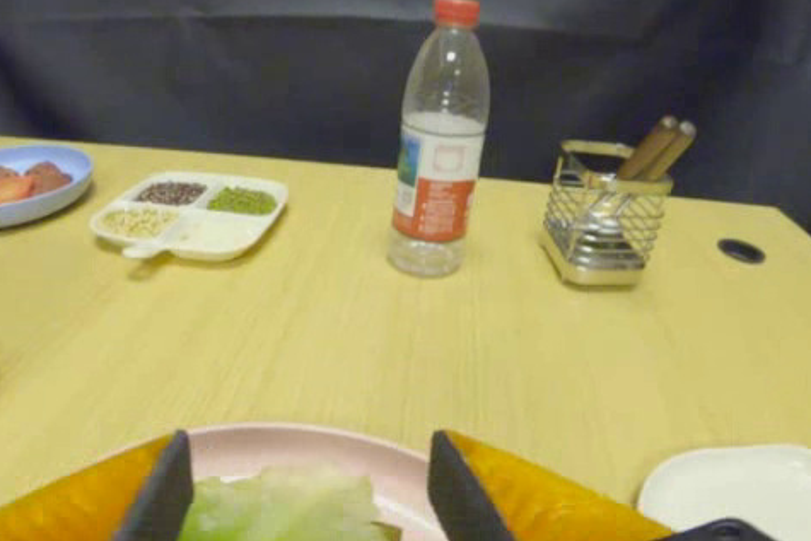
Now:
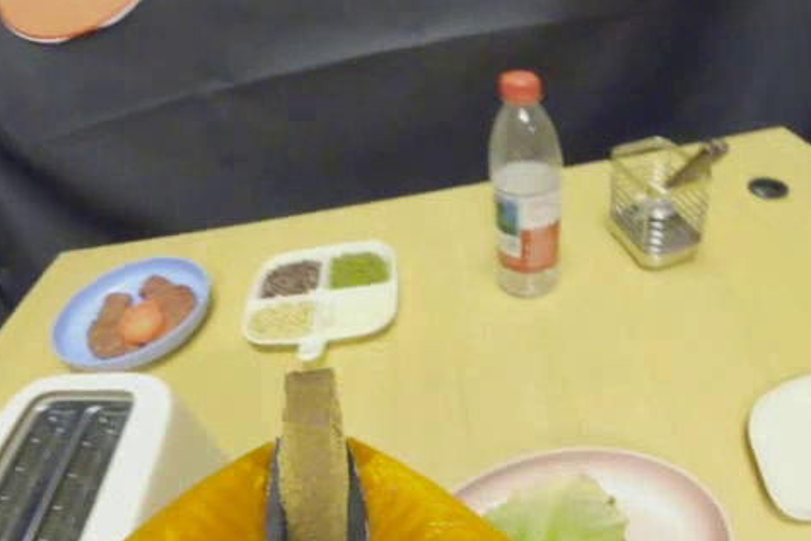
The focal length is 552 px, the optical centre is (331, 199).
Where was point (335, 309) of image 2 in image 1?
[197, 227]
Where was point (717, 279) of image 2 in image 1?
[654, 318]
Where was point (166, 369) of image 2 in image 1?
[7, 236]
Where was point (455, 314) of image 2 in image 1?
[316, 267]
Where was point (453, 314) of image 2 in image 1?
[314, 266]
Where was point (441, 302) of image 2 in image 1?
[313, 253]
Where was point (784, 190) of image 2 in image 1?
[760, 257]
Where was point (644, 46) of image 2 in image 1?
[643, 79]
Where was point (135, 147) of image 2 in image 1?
[94, 56]
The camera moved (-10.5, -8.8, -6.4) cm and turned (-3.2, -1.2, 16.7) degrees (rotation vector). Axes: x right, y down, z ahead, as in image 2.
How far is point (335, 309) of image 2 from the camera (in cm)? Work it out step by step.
In image 1: (197, 227)
Lens distortion: too large to triangulate
Depth: about 52.8 cm
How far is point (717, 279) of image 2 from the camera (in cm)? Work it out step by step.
In image 1: (654, 318)
Lens distortion: too large to triangulate
Depth: about 44.3 cm
